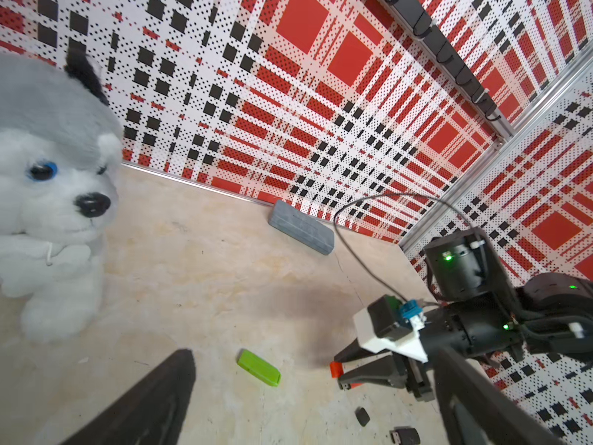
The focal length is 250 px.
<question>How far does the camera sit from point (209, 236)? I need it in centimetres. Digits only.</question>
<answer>44.6</answer>
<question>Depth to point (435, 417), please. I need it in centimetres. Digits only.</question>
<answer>42.0</answer>
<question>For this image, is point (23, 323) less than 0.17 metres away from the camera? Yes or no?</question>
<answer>No.</answer>
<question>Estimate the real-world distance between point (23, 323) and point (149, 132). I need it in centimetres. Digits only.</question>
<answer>35.3</answer>
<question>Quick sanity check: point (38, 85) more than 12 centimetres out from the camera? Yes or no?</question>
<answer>Yes.</answer>
